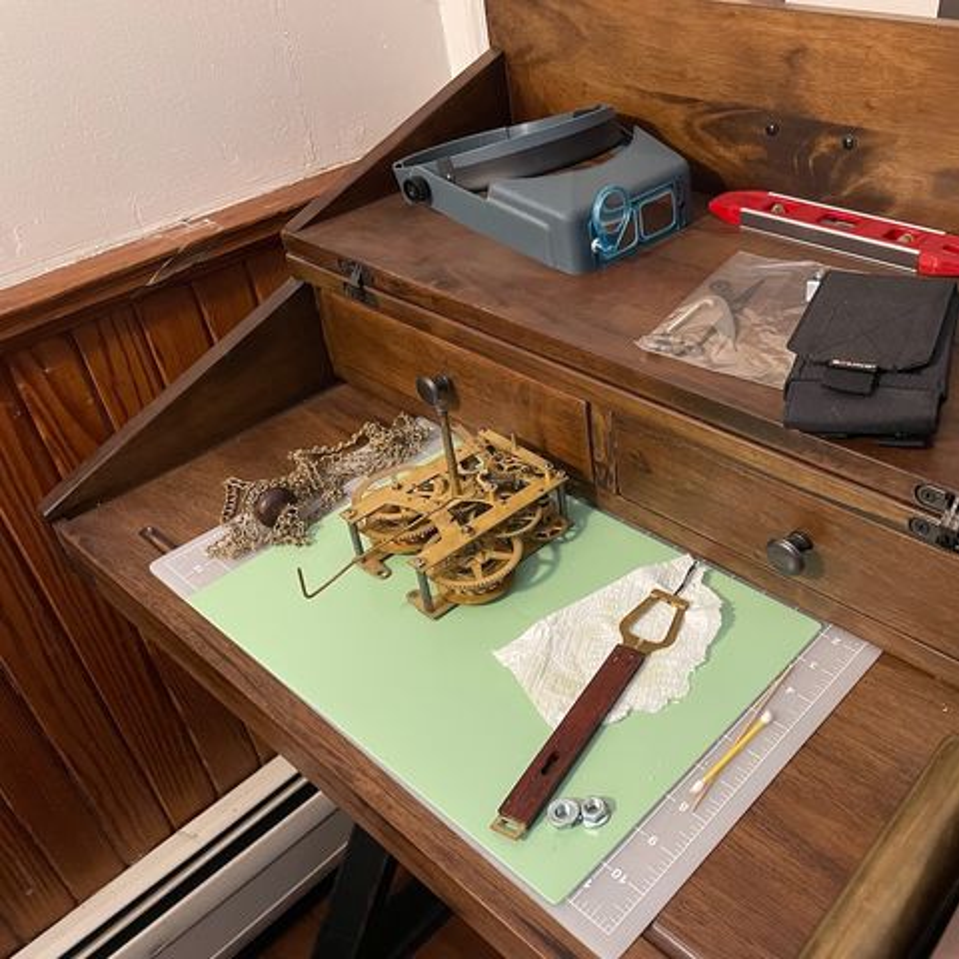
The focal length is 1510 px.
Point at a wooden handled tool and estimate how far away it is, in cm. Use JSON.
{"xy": [586, 716], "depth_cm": 101.1}
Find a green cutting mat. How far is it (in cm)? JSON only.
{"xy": [474, 698], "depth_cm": 104.0}
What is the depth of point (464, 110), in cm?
138.2
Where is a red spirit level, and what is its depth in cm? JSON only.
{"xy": [850, 232], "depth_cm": 119.1}
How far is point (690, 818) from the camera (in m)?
0.961
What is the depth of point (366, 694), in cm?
104.9
